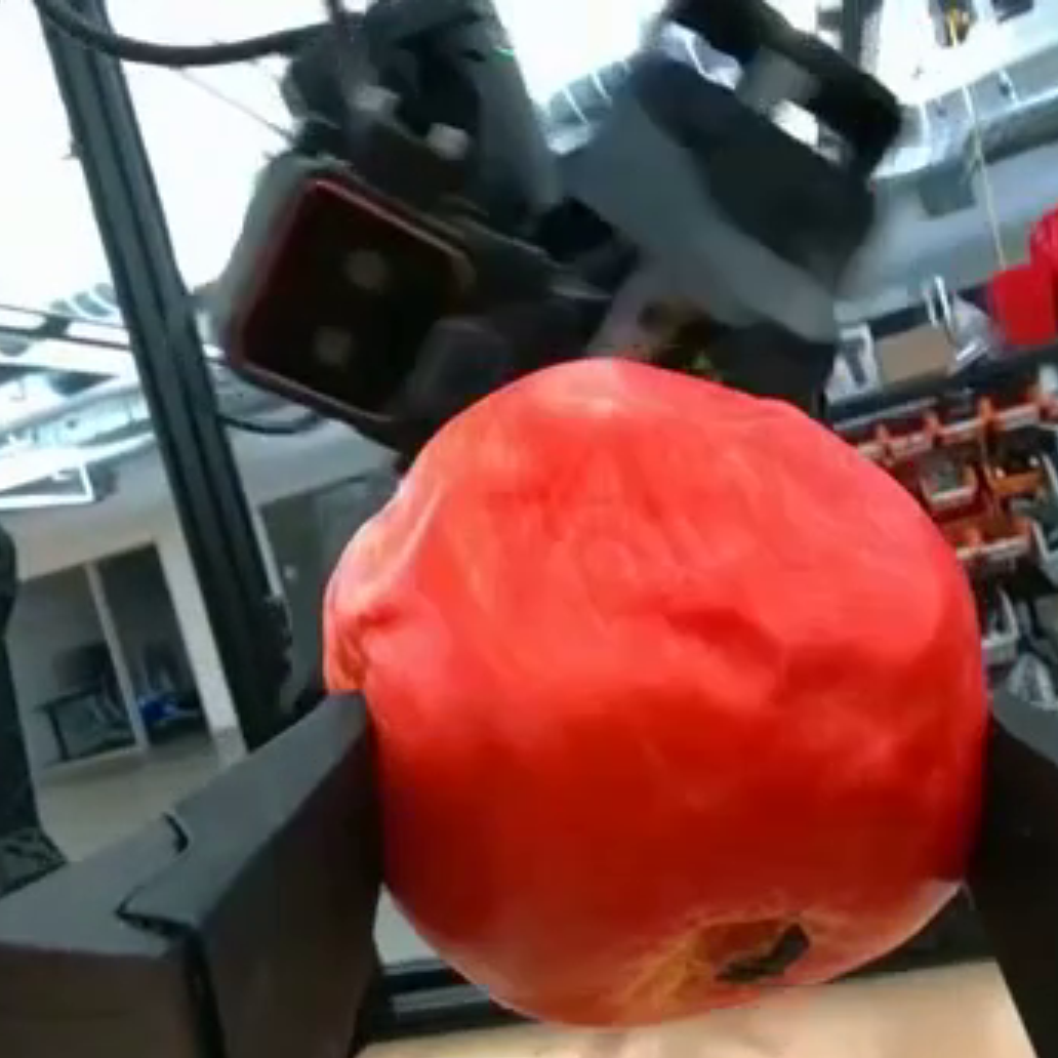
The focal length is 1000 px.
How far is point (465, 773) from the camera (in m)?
0.089
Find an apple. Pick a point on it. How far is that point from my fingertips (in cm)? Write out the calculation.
Where the fingertips would meet: pixel (663, 727), depth ≈ 10.9 cm
Apple: pixel (653, 693), depth ≈ 8.5 cm
Forward = object depth − fingertip depth = 8.5 − 10.9 = -2.4 cm
Right of the fingertips ≈ -0.3 cm
Down from the fingertips ≈ -0.7 cm
Total distance = √(forward² + right² + down²) = √((-2.4)² + (-0.3)² + (-0.7)²) = 2.5 cm
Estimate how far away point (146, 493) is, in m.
5.030
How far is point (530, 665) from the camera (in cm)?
8.8
